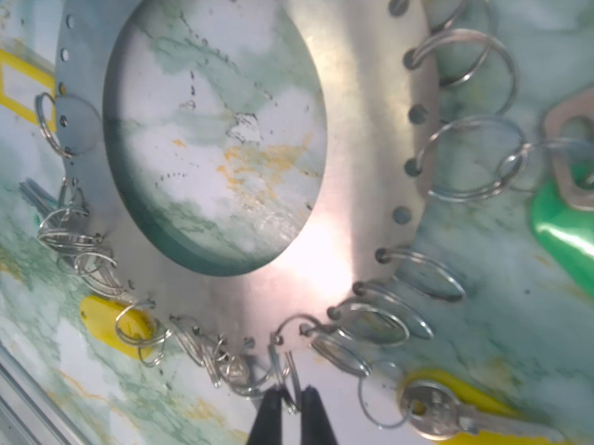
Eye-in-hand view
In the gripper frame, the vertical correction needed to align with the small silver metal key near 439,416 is 0.7 centimetres down.
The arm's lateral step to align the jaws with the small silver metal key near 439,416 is 4.6 centimetres right.
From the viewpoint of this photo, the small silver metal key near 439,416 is 10.0 centimetres away.
